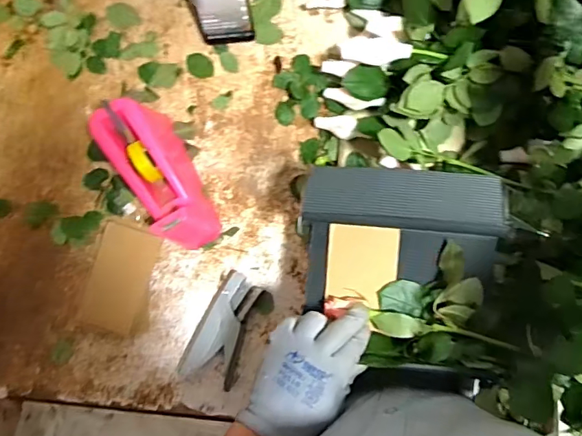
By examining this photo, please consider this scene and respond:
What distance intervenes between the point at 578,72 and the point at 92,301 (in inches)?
28.40

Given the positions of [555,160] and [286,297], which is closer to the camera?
[555,160]

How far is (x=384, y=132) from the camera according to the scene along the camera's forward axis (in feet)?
1.83

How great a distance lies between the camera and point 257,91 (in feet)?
2.35

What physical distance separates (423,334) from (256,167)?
1.111 ft

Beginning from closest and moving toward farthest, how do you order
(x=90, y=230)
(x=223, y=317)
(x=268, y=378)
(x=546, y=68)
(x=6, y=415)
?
(x=268, y=378), (x=546, y=68), (x=223, y=317), (x=90, y=230), (x=6, y=415)

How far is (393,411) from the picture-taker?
1.409ft

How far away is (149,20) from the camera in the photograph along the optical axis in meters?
0.75

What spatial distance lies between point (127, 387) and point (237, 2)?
56.0cm

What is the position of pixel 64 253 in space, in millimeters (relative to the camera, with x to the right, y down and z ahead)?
(-317, 50, 723)

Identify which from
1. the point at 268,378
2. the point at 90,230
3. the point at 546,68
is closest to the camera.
the point at 268,378

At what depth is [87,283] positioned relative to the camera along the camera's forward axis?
725mm

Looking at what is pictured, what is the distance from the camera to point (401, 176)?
0.53m

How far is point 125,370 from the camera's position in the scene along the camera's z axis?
701 millimetres

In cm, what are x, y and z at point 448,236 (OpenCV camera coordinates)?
(17.8, 2.1, 52.7)

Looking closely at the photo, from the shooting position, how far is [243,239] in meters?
0.70

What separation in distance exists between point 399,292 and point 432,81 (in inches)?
10.68

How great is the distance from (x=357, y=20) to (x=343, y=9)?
0.085ft

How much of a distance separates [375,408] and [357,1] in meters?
0.53

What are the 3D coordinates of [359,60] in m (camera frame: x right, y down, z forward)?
(0.092, -0.210, 0.631)

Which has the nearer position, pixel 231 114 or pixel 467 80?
pixel 467 80

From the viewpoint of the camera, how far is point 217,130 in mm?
719

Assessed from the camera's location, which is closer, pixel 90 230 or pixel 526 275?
pixel 526 275
